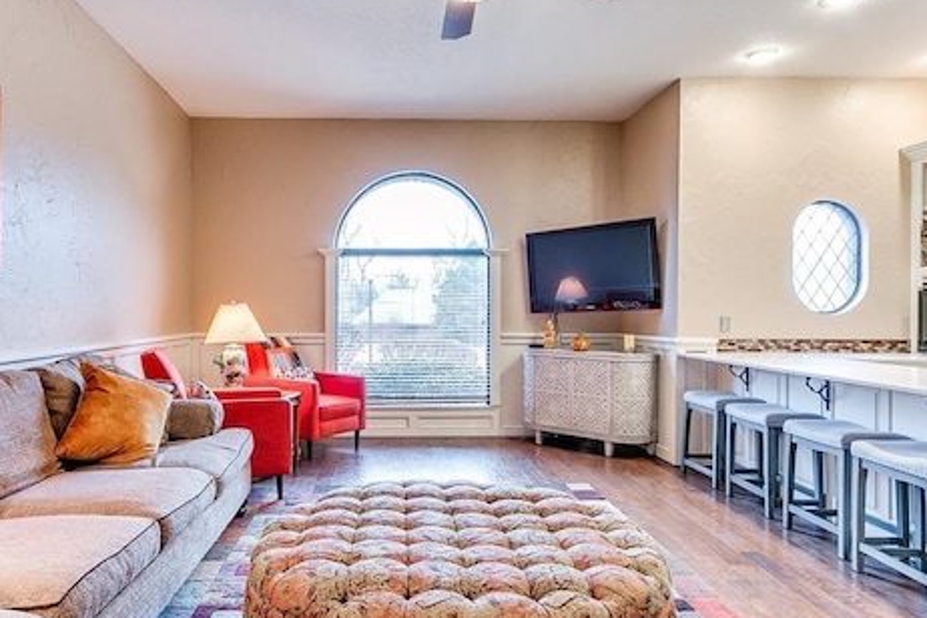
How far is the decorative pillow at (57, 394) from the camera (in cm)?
293.2
